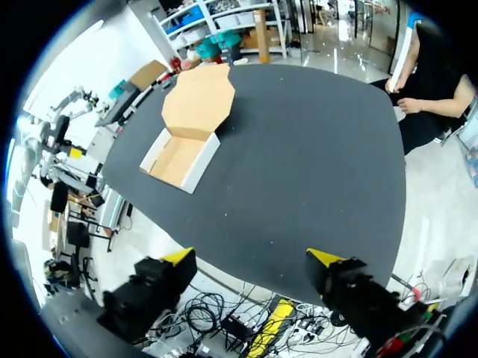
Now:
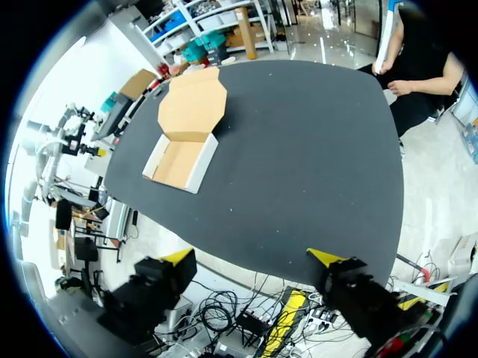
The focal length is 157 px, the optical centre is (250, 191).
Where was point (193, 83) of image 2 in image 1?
[201, 79]
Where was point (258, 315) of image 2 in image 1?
[244, 320]
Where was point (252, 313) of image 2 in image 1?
[237, 318]
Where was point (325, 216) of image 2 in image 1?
[323, 232]
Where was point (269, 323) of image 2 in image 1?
[254, 329]
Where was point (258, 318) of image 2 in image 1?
[243, 324]
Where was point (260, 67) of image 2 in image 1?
[271, 70]
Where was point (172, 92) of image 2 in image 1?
[179, 85]
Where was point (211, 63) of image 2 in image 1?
[223, 62]
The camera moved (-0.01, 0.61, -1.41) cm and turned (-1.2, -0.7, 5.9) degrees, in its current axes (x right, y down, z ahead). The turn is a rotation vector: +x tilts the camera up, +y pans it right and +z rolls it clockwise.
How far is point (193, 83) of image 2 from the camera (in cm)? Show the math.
Same point in image 1: (201, 79)
Lens distortion: too large to triangulate
Depth by eye: about 32.4 cm
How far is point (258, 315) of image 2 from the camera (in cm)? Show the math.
Same point in image 1: (244, 320)
Lens distortion: too large to triangulate
Depth by eye: about 76.2 cm
